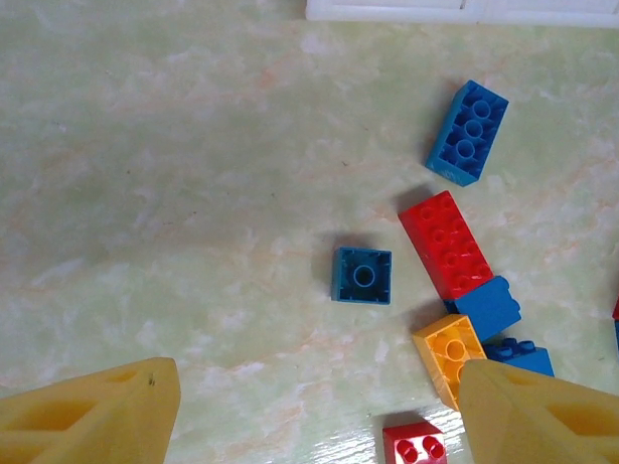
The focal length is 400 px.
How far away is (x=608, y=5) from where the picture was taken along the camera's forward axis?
27.6 cm

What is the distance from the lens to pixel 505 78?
0.298 meters

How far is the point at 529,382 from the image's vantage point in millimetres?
76

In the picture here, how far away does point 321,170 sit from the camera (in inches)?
10.37

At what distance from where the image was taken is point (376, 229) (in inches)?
10.38

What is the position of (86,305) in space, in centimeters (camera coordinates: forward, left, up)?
(22.8, 12.9, -4.2)

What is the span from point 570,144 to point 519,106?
49mm

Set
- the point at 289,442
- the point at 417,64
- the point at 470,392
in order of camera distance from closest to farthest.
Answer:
1. the point at 470,392
2. the point at 289,442
3. the point at 417,64

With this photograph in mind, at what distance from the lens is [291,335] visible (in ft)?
0.802

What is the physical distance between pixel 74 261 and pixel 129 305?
0.134 ft

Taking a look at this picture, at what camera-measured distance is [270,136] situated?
26.1 centimetres

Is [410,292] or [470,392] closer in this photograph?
[470,392]

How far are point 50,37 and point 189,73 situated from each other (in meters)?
0.087

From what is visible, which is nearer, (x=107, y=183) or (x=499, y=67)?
(x=107, y=183)

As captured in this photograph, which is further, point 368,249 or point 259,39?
point 259,39

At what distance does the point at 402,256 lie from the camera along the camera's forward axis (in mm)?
264

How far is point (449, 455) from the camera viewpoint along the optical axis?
249mm

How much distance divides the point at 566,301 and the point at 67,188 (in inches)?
13.35

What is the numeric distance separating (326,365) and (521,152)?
21.0 centimetres

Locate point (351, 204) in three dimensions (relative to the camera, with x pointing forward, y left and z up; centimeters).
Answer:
(26.3, -2.8, 1.8)

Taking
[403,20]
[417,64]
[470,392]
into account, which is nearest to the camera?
[470,392]

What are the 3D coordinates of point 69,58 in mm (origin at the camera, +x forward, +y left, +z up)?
(248, 151, 109)
